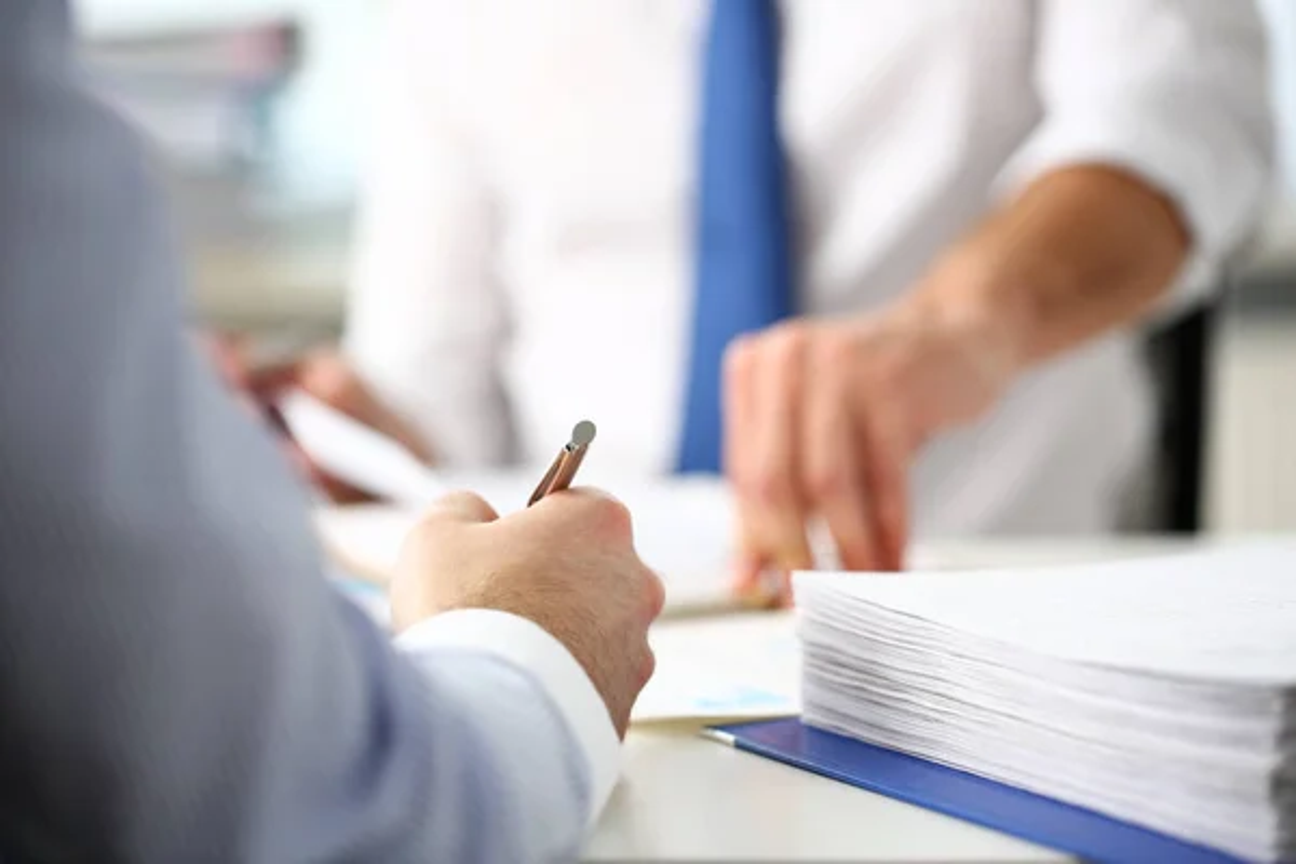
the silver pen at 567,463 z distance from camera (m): 0.818
